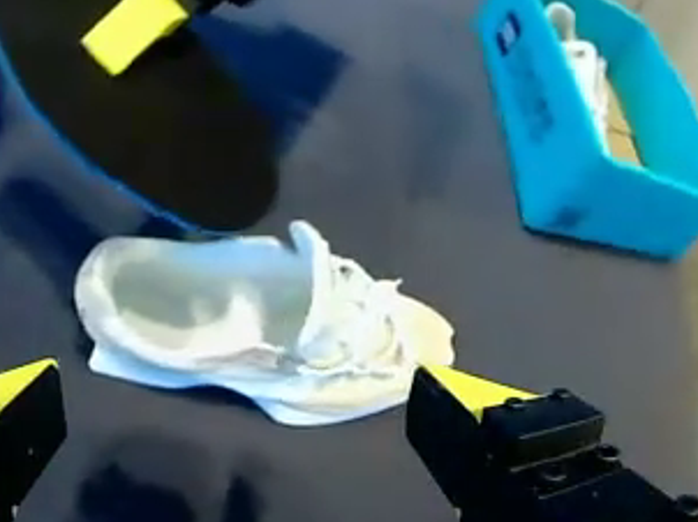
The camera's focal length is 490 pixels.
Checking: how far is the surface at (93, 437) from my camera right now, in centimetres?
31.3 centimetres
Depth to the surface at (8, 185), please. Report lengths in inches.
14.2 inches
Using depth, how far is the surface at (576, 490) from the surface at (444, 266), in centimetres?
41.8 centimetres
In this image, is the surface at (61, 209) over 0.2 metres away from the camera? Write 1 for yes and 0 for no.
1
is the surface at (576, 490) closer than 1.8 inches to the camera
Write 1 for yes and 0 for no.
0
